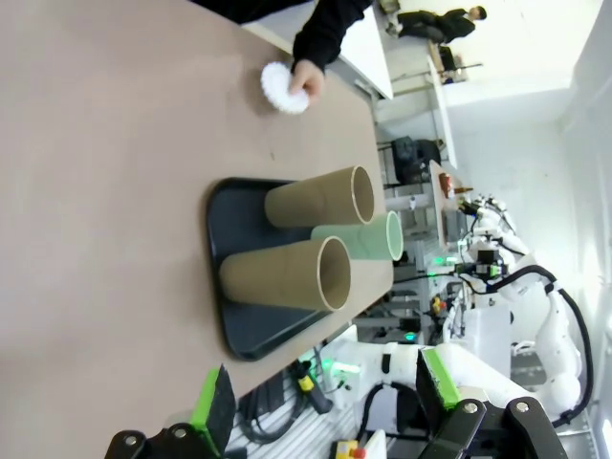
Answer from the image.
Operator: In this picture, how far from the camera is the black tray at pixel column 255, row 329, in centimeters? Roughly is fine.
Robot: ~50 centimeters.
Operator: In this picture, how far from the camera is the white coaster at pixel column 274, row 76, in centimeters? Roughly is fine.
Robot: ~57 centimeters.
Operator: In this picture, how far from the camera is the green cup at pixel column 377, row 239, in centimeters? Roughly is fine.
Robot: ~59 centimeters.
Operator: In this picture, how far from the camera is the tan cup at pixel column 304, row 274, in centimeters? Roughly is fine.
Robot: ~36 centimeters.
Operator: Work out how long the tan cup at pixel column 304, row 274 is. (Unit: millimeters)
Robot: ~167 millimeters.
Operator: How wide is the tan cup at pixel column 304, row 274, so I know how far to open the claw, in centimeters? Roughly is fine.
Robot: ~7 centimeters.
